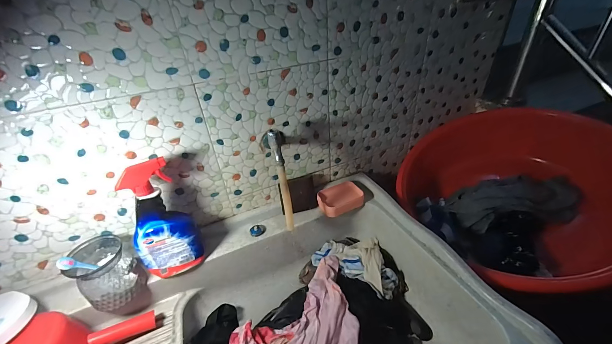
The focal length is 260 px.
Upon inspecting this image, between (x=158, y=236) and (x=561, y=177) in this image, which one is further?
(x=561, y=177)

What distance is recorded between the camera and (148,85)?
0.48 metres

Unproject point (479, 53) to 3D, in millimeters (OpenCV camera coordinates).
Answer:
(531, -364, 797)

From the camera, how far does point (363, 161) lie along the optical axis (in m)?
0.82

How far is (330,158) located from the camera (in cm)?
75.9

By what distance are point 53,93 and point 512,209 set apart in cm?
101.8

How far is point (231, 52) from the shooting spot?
511 millimetres

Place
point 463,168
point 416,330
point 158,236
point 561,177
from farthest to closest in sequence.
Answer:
1. point 463,168
2. point 561,177
3. point 416,330
4. point 158,236

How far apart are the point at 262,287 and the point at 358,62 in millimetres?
662

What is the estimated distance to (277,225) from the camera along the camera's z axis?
2.328ft

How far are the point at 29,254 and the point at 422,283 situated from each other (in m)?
0.86

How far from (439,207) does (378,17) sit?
572 millimetres

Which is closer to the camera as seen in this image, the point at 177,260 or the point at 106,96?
the point at 106,96

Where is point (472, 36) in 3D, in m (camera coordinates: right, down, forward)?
(0.483, -0.393, 0.756)

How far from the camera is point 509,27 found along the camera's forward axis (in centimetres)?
78.0

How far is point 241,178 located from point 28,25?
439 mm

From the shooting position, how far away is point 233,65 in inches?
20.57

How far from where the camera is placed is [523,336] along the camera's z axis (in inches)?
17.34

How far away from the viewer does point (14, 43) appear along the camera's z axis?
0.38 meters

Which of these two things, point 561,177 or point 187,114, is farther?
point 561,177

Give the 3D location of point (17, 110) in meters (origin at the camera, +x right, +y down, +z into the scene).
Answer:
(-0.471, -0.100, 0.425)

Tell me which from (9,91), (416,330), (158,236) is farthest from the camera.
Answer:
(416,330)

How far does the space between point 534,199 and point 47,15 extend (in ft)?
3.72
